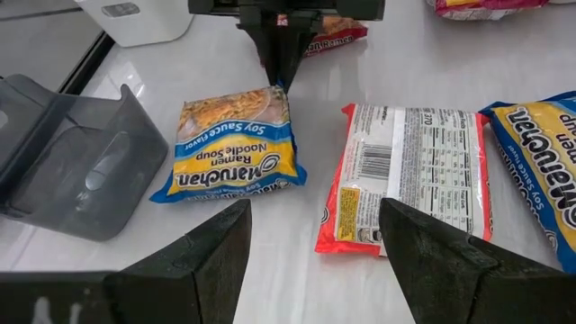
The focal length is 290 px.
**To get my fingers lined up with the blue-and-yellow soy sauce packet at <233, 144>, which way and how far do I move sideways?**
6.2 cm left.

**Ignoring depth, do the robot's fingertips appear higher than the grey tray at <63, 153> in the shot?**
No.

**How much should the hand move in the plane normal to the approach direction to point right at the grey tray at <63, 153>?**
29.2 cm left, 5.3 cm down.

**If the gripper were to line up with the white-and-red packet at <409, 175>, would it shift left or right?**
Right.

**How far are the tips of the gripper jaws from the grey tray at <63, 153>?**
Around 38.4 cm.

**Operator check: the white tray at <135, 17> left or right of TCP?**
Left.

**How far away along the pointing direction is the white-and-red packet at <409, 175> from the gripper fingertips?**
Around 10.2 cm.

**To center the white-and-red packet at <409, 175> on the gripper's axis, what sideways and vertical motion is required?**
7.8 cm right, 2.5 cm down.

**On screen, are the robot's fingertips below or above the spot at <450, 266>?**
Above.

